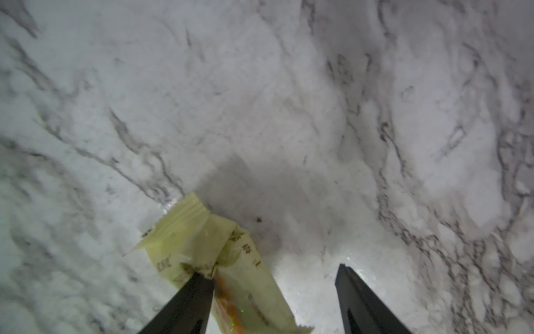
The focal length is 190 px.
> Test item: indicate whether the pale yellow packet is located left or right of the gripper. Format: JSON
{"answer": "left"}
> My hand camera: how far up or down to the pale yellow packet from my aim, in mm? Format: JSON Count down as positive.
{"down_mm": -31}
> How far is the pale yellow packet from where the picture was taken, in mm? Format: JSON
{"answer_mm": 74}
